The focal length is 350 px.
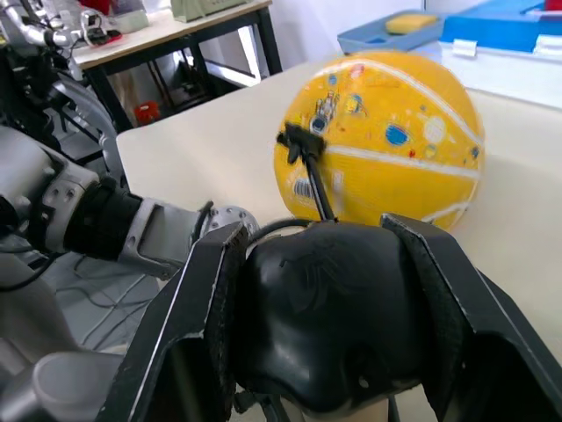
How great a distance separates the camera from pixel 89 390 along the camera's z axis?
0.366 m

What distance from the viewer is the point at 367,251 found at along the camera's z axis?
0.248 feet

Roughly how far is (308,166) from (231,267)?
5.72 inches

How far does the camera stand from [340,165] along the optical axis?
0.232 metres

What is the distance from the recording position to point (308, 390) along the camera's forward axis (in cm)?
6.1

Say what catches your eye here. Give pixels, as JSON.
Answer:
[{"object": "needle", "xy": [298, 141]}]

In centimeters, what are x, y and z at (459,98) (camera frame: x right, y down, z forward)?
(12.4, -7.6, 23.7)

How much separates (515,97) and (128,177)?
601mm

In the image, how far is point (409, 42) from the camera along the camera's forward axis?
0.714m

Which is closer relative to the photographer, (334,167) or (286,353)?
(286,353)

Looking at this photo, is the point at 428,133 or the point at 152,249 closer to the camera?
the point at 428,133

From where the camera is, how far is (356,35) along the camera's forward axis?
31.83 inches

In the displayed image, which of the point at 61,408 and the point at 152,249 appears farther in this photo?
the point at 61,408

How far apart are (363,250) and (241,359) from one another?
35mm

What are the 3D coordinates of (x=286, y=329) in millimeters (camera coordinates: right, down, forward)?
(1, 23, 65)

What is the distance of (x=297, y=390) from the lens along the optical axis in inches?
2.42

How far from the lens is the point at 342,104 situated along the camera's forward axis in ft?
0.772
